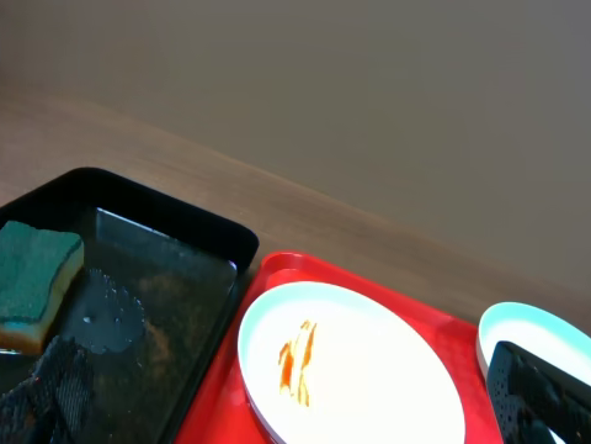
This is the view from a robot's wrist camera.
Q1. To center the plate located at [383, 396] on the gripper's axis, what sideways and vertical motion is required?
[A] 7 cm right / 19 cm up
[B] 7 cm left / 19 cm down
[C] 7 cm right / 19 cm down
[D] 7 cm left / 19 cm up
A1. C

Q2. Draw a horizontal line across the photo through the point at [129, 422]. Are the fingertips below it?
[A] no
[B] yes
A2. A

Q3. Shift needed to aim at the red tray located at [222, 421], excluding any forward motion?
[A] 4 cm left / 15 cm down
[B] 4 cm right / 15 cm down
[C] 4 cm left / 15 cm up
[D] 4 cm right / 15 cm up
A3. A

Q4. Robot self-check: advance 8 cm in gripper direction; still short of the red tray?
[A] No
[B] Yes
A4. B

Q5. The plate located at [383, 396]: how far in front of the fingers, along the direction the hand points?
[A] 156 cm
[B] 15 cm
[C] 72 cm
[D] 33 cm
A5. B

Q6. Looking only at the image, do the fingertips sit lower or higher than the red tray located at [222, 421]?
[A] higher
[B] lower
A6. A

